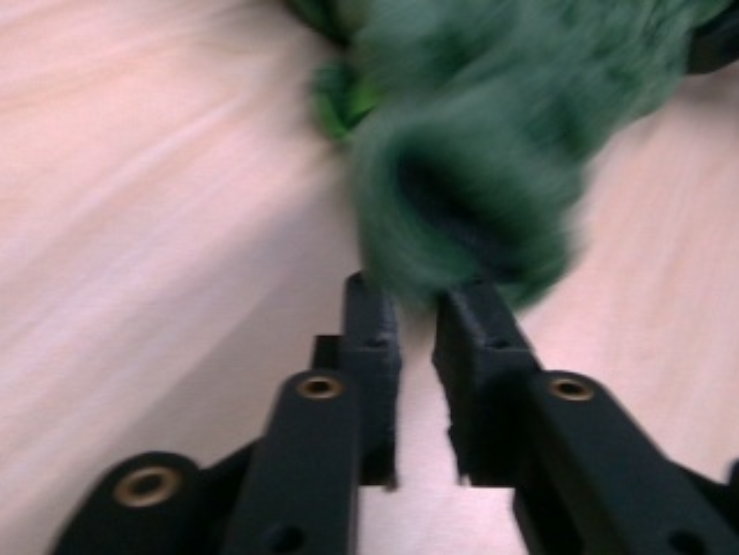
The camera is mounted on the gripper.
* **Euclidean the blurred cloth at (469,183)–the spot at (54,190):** 11 centimeters.
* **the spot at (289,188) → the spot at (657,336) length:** 14 centimeters.
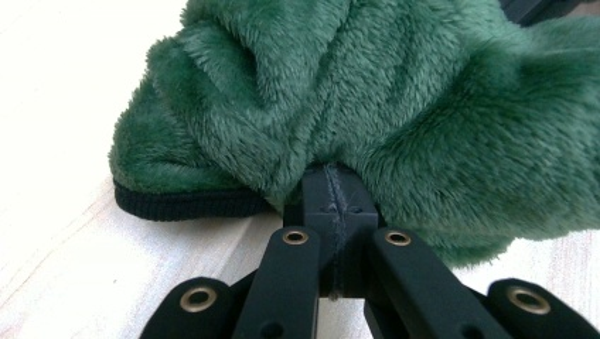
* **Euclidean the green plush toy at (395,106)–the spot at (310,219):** 4 centimeters.
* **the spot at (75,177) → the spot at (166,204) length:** 4 centimeters.
